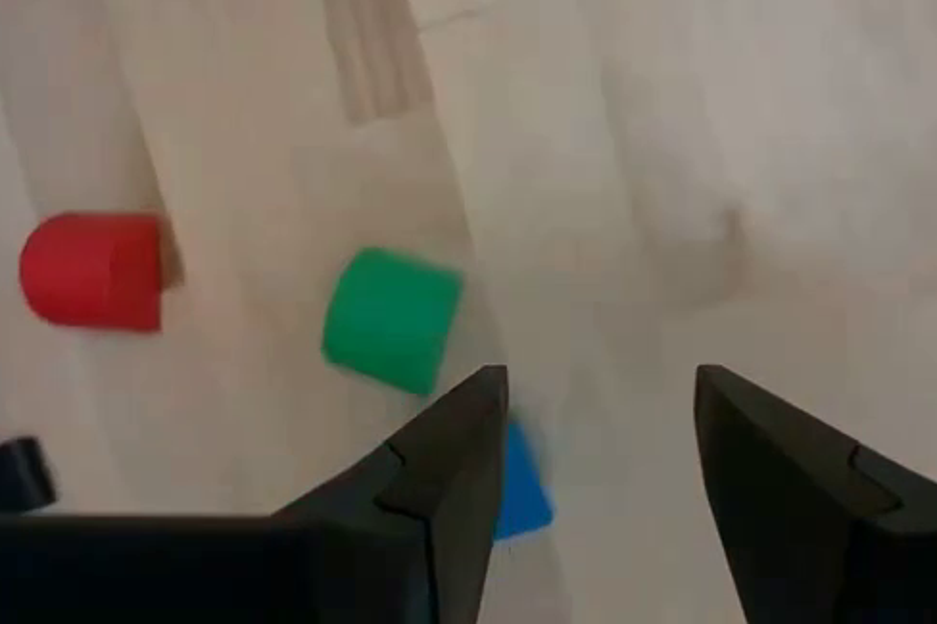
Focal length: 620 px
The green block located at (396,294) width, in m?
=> ~0.032 m
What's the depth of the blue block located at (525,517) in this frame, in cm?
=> ~16.3 cm
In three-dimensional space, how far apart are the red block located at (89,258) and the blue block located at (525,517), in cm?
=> ~14.4 cm
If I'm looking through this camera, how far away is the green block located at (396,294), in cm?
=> ~16.8 cm
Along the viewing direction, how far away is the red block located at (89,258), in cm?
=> ~17.7 cm
